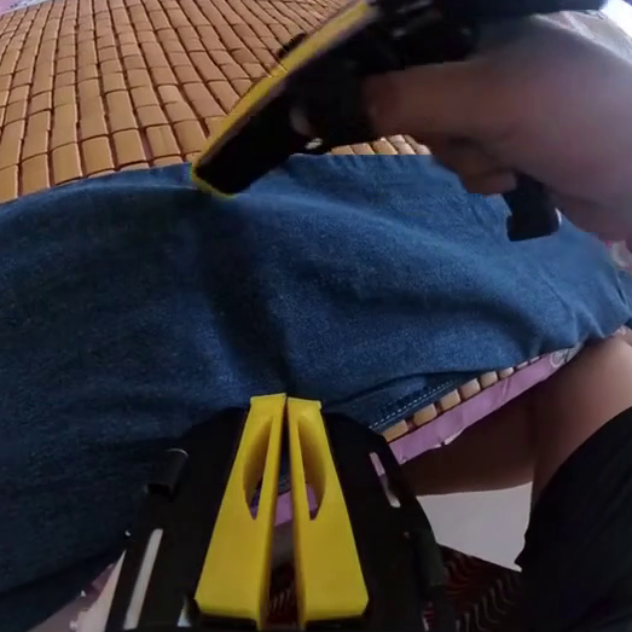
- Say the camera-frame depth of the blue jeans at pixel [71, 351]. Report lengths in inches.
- ~5.1 inches
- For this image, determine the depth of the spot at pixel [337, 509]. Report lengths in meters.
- ~0.072 meters
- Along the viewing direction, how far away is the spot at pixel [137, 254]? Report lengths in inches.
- ~6.3 inches
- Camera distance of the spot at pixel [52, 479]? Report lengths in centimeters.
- ~10.1 centimeters
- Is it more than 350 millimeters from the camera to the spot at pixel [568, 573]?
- nope
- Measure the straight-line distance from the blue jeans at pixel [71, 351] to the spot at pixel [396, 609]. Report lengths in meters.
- ~0.157 meters
